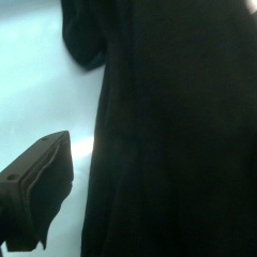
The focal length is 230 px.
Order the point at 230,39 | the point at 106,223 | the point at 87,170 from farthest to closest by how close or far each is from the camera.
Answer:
the point at 87,170
the point at 106,223
the point at 230,39

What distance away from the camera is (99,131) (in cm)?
12.9

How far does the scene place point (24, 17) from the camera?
0.17 metres

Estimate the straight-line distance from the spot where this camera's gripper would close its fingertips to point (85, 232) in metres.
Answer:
0.07

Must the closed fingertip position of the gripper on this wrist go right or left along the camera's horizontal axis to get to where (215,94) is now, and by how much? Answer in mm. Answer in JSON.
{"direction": "right", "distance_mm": 19}

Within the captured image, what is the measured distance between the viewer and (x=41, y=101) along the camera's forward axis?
0.504 feet

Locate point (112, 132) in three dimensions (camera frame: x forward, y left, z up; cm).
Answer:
(11.2, 0.7, -0.2)

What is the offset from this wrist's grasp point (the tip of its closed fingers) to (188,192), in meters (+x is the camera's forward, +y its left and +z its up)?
(-0.023, -0.008, -0.017)

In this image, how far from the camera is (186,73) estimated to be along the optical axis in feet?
0.30

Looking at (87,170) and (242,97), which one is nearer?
(242,97)

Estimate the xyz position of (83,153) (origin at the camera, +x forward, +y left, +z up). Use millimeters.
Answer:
(145, 27, -16)

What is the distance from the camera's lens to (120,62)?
110mm

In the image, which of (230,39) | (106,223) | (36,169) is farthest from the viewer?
(106,223)

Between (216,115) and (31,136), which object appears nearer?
(216,115)

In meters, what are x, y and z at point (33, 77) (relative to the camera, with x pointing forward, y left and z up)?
(0.157, 0.063, 0.034)

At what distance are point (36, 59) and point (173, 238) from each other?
0.14 meters

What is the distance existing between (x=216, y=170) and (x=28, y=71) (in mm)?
134

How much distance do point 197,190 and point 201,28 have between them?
6.4 centimetres

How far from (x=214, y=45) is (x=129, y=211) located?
77 millimetres

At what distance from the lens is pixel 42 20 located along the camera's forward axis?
165 mm

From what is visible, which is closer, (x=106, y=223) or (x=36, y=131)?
(x=106, y=223)

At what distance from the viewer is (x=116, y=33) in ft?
0.36

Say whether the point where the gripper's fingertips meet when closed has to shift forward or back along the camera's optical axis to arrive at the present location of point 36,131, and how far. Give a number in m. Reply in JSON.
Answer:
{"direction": "forward", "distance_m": 0.036}

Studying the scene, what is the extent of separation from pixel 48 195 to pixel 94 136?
0.07 meters

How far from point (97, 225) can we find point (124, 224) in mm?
29

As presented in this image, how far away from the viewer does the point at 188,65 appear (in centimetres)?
9.1

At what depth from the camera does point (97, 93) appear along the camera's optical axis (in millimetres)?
153
